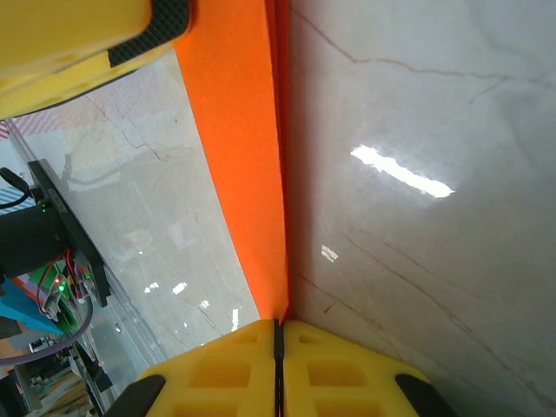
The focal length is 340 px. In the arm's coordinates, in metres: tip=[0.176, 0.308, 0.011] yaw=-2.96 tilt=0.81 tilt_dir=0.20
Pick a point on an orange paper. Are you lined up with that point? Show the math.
Orange paper: pixel (230, 69)
Where the gripper would land if lowered vertically: (290, 329)
Error right in the picture ≈ -0.014 m
Error up in the picture ≈ 0.067 m
Picture right, in the arm's axes = (cos(yaw), sin(yaw)) = (cos(-2.96), sin(-2.96)) = (-0.984, -0.181)
Picture up, in the arm's axes = (-sin(yaw), cos(yaw)) = (0.181, -0.984)
Move = error right × picture right + error up × picture up = -0.014 × (-0.984, -0.181) + 0.067 × (0.181, -0.984) = (0.026, -0.063) m
Goal = tip + move = (0.176, 0.308) + (0.026, -0.063) = (0.202, 0.245) m
Distance to move = √(0.026² + (-0.063)²) = 0.068 m
Lined up (within 0.02 m)? 0.068 ≥ 0.02, so no
